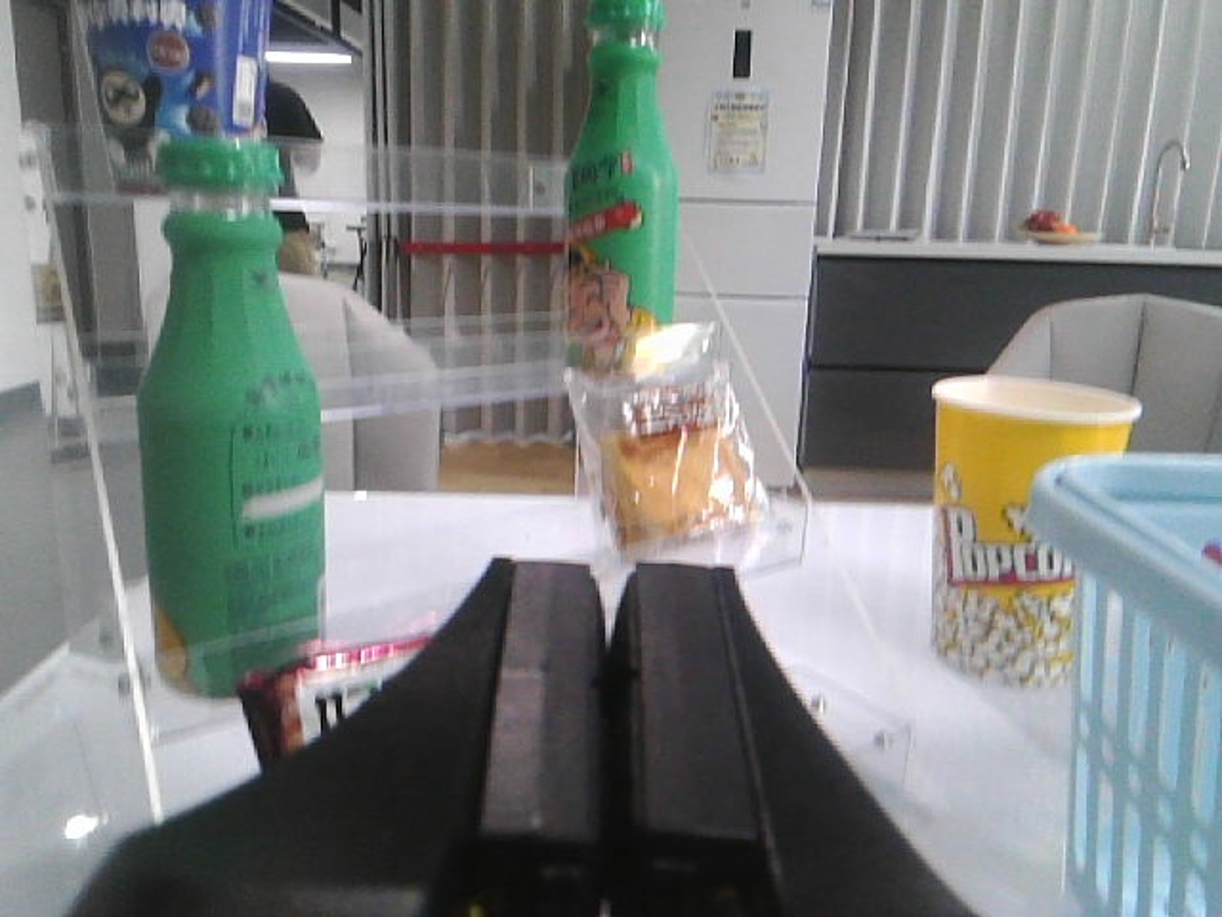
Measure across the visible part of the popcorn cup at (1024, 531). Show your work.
Actual size ≈ 20.3 cm
Edge pixels: (1011, 684), (1037, 380)
Apparent size = √((1037 − 1011)² + (684 − 380)²) = 305 px
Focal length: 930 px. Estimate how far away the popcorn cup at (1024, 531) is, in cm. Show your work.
Depth = focal length × actual size ÷ apparent size = 930 × 20.3 ÷ 305 = 61.9 cm
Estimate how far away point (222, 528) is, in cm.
34.7
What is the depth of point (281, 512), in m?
0.356
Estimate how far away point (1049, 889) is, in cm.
42.0
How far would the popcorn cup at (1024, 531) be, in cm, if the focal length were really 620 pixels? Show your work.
Depth = focal length × actual size ÷ apparent size = 620 × 20.3 ÷ 305 = 41.3 cm
